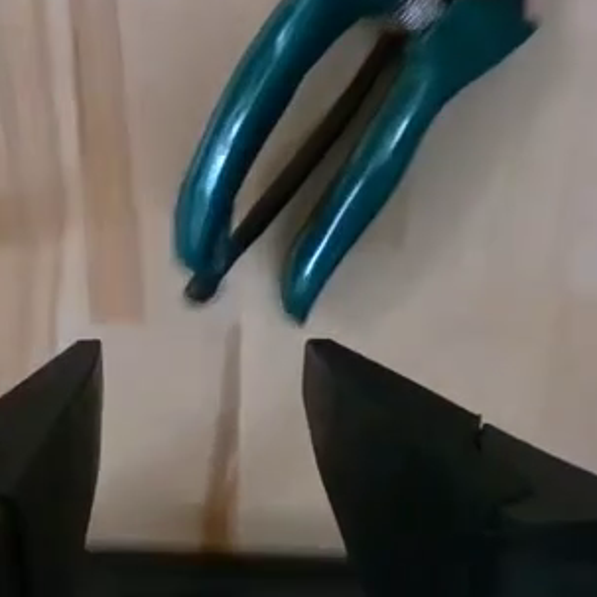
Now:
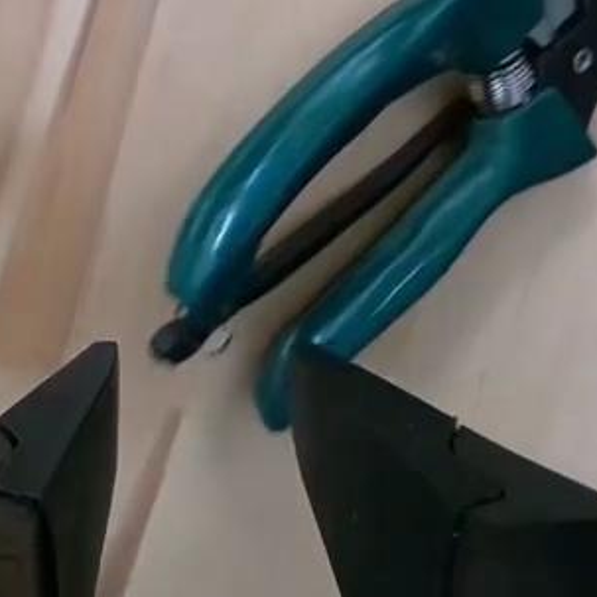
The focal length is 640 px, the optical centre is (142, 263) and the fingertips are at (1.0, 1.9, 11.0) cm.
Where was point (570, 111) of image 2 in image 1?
[488, 5]
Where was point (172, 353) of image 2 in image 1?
[200, 296]
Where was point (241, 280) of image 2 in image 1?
[229, 237]
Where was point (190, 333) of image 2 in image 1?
[206, 283]
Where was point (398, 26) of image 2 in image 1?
[298, 7]
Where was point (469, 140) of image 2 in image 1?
[405, 60]
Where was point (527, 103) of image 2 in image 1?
[440, 17]
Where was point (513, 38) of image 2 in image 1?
out of view
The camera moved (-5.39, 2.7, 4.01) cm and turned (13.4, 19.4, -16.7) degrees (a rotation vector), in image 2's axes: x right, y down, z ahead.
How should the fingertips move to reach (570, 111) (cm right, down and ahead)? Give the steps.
In image 1: (488, 5)
Lens distortion: small
Without the rotation = (488, 5) rotated by (-13.4, -19.4, 16.7) degrees = (265, 248)
Disparity in x = 265 - 570 = -305 px
Pixels from centre = 265 - 142 = 123 px
Depth = (focal length × move right - pixels from centre × move ahead) / disparity = (640 × (-5.39) - 123 × 4.01) / (-305) = (-3449.6 - 493.23) / (-305) = -3942.83 / (-305) = 12.9 cm
Right of the camera ≈ 8.8 cm
Down from the camera ≈ -3.1 cm
From the fingertips = (right, down, depth) - fingertips = (8.8, -3.1, 12.9) - (1.0, 1.9, 11.0) = (7.8, -5.0, 1.9) cm
Is that point where the fingertips would close? no
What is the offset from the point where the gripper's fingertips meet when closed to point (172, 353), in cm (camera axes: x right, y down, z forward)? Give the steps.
In image 1: (200, 296)
Lens distortion: small
Without the rotation = (200, 296) rotated by (-13.4, -19.4, 16.7) degrees = (-57, 437)
Disparity in x = -57 - 172 = -229 px
Pixels from centre = -57 - 142 = -199 px
Depth = (focal length × move right - pixels from centre × move ahead) / disparity = (640 × (-5.39) - (-199) × 4.01) / (-229) = (-3449.6 - (-797.99)) / (-229) = -2651.61 / (-229) = 11.6 cm
Right of the camera = (x - centre x) × depth / focal length = (172 - 142) × 11.6 / 640 = 0.5 cm
Down from the camera = (y - centre y) × depth / focal length = (353 - 263) × 11.6 / 640 = 1.6 cm
From the fingertips = (right, down, depth) - fingertips = (0.5, 1.6, 11.6) - (1.0, 1.9, 11.0) = (-0.5, -0.3, 0.6) cm
Is that point where the fingertips would close? maybe
